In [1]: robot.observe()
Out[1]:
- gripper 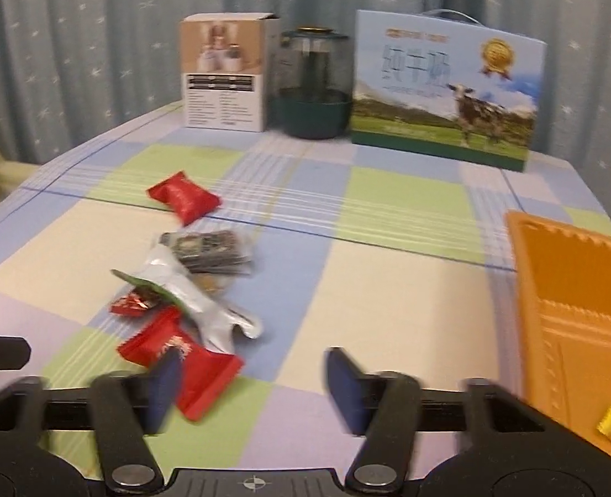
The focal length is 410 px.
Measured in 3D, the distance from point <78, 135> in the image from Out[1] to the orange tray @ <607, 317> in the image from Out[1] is 1249 mm.
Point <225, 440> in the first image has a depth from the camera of 211 mm.
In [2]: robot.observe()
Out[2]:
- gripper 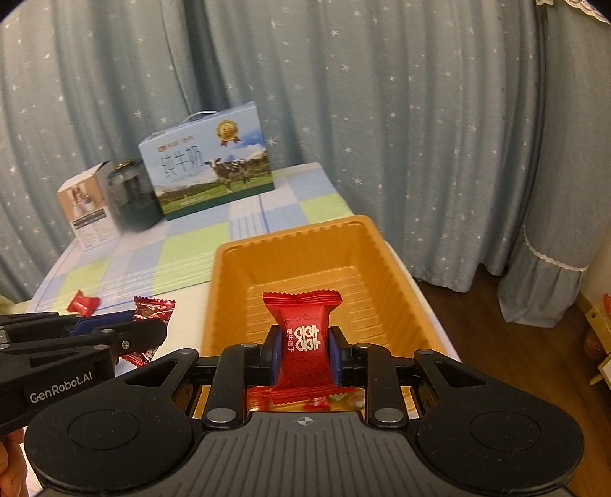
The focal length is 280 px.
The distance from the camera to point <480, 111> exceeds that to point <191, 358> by 668 mm.
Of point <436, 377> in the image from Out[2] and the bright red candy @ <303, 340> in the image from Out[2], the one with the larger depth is the bright red candy @ <303, 340> in the image from Out[2].
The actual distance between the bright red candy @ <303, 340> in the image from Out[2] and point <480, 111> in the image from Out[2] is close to 1041 mm.
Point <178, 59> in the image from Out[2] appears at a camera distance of 531 mm.
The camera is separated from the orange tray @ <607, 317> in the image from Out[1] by 302 mm.
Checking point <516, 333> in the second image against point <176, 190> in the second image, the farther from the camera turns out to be point <516, 333> in the second image.
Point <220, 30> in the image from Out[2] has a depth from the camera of 520 mm.
